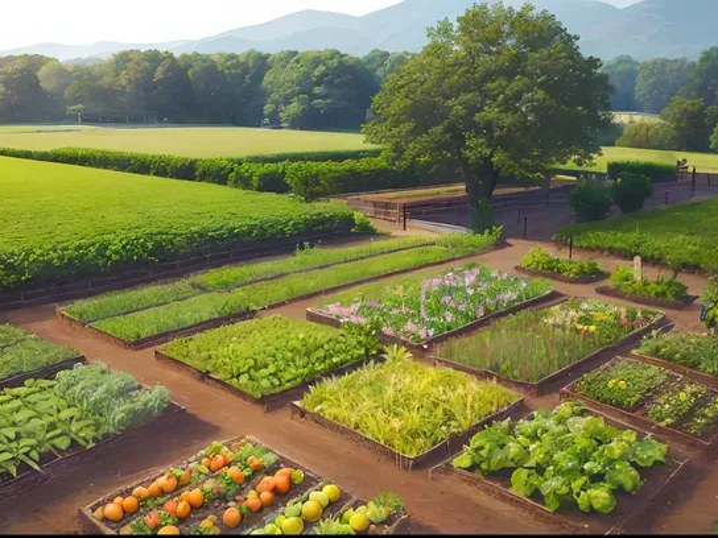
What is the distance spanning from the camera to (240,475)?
7.82 meters

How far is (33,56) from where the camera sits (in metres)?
57.5

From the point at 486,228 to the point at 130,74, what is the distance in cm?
6501

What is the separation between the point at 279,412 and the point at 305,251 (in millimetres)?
11666

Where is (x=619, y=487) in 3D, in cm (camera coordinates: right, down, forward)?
(319, 268, 805)

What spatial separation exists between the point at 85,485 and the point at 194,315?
6.44 m

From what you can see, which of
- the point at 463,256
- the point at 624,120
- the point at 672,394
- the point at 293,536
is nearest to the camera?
the point at 293,536

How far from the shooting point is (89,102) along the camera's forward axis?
67635 millimetres

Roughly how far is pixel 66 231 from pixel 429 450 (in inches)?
641

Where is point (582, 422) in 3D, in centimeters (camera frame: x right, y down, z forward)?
(315, 217, 922)

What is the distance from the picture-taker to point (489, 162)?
29.4 meters

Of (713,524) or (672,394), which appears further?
(672,394)

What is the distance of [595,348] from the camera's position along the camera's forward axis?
12.9 m

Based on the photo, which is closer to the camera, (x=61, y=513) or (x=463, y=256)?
(x=61, y=513)

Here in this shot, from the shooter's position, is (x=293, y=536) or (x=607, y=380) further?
(x=607, y=380)

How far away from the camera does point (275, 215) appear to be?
24.3 meters

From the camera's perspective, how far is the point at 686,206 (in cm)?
3071

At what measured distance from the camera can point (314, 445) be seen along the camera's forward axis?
9409 millimetres

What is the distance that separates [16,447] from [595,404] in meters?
8.61

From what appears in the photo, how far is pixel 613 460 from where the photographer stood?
822 cm

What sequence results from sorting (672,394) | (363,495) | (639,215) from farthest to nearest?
(639,215), (672,394), (363,495)

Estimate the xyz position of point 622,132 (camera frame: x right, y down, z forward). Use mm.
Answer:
(28437, -14791, 70945)

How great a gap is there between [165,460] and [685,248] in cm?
1800
